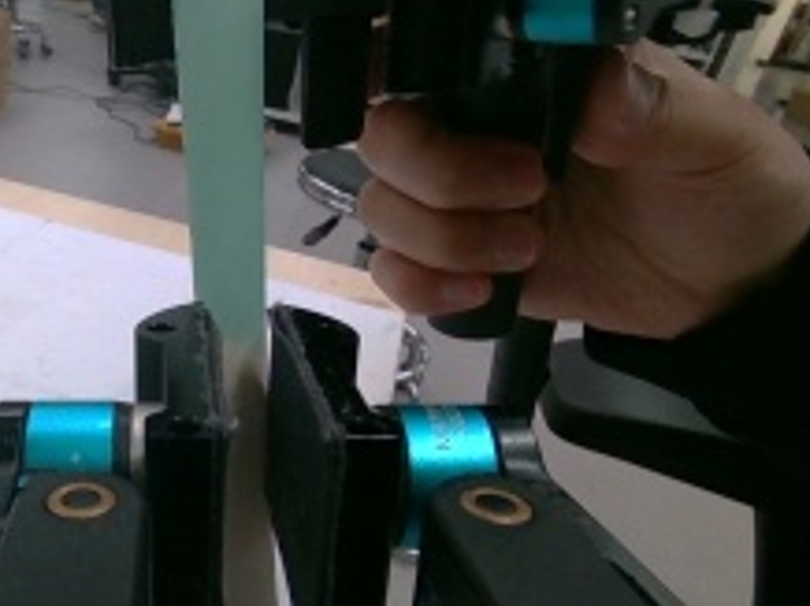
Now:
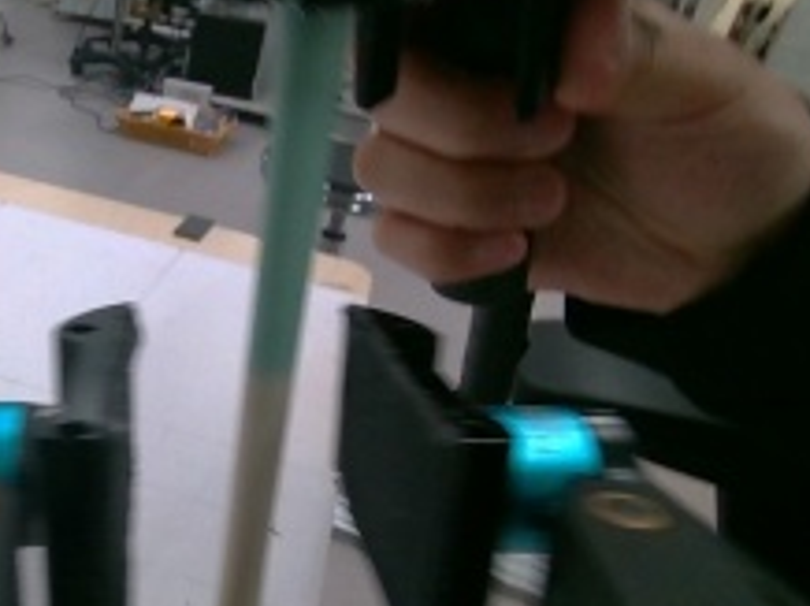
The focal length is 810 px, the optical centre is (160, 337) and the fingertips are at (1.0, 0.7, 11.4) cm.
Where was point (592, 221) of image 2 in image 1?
[605, 259]
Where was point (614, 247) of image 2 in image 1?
[624, 282]
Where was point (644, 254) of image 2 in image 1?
[651, 289]
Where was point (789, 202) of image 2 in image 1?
[785, 245]
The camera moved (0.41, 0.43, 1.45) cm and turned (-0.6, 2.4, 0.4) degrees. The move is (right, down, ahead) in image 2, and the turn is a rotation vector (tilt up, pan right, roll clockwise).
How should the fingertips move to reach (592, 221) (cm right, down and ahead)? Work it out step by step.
In image 1: (605, 259)
Lens distortion: too large to triangulate
Depth by eye ~ 20.9 cm
Right of the camera ~ 11.3 cm
Down from the camera ~ -3.0 cm
Offset = (right, down, depth) - fingertips = (11.3, -3.0, 20.9) - (1.0, 0.7, 11.4) = (10.3, -3.7, 9.5) cm
Is that point where the fingertips would close? no
